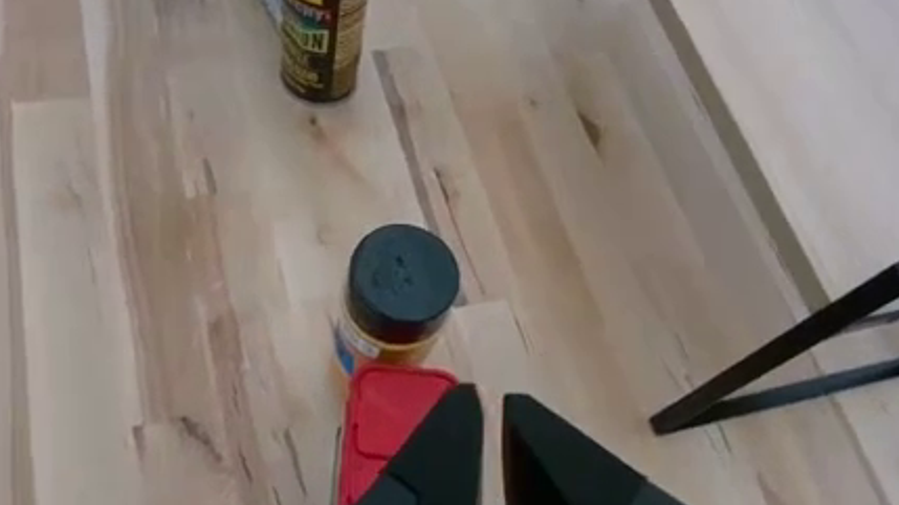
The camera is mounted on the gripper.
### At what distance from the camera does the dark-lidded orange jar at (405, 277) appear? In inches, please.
10.6

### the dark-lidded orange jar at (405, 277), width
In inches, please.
1.6

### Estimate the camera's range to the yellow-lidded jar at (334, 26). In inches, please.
15.0

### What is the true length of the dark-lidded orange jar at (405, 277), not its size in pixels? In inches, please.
2.3

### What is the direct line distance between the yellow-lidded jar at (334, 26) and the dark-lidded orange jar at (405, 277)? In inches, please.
7.4

